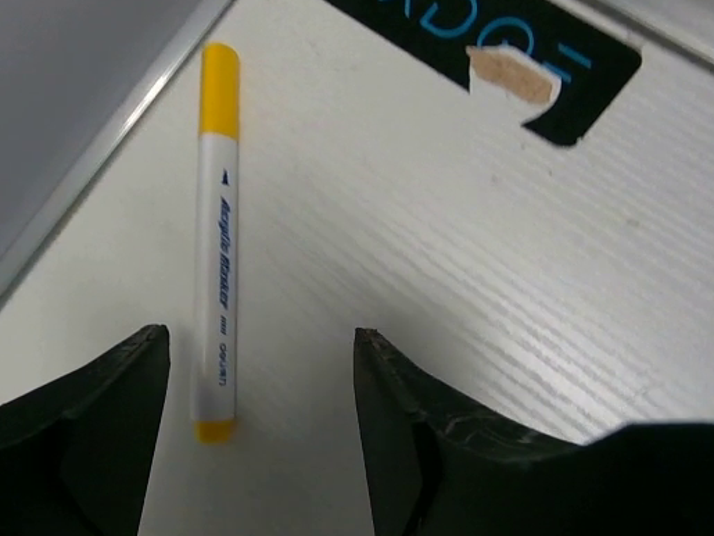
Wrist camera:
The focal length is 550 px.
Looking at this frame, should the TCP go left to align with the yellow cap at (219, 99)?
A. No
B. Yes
B.
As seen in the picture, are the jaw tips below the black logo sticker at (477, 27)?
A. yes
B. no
A.
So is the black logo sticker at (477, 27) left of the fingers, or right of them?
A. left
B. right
B.
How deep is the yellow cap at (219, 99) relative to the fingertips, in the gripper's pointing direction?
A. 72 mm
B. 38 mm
A.
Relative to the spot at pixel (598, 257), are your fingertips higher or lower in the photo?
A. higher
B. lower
B.
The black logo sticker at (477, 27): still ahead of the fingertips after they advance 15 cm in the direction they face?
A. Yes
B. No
B.
